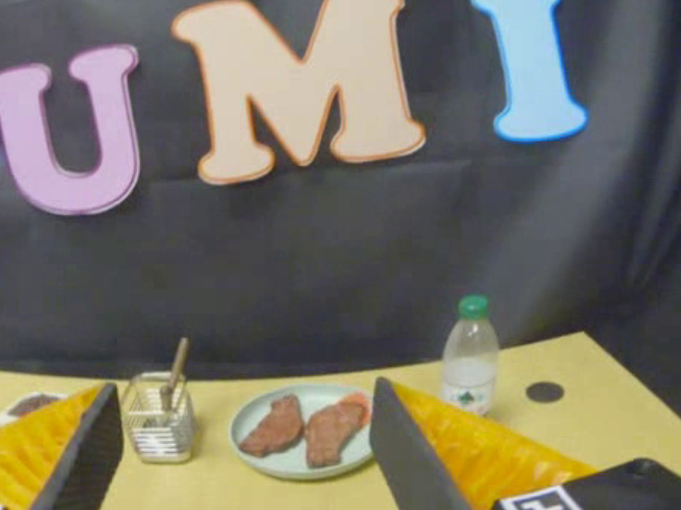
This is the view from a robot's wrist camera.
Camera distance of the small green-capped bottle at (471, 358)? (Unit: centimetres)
I'd estimate 52.2 centimetres.
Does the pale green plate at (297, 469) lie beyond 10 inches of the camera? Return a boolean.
true
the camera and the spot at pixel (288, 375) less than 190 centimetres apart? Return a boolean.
true
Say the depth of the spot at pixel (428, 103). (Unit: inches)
28.5 inches, roughly.
